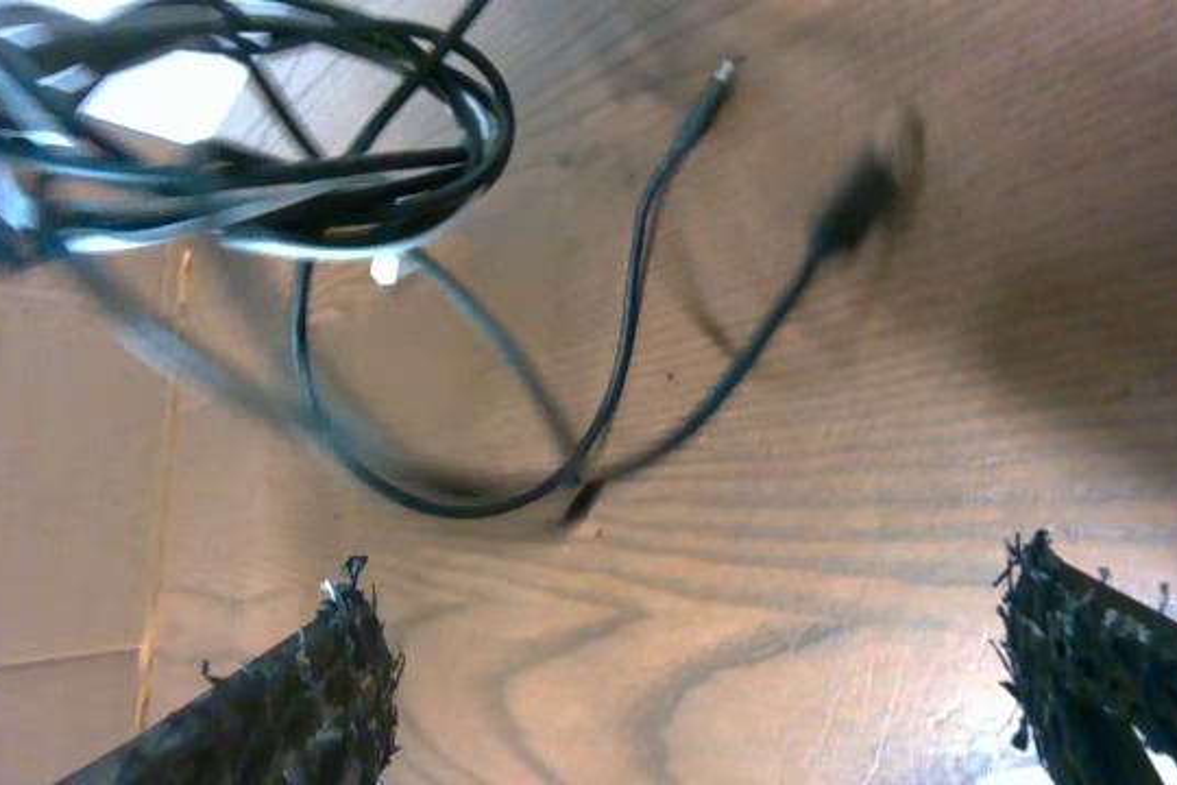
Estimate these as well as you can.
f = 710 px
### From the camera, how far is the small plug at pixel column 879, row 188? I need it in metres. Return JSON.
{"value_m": 0.196}

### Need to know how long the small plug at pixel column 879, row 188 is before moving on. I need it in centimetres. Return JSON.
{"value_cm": 4.1}

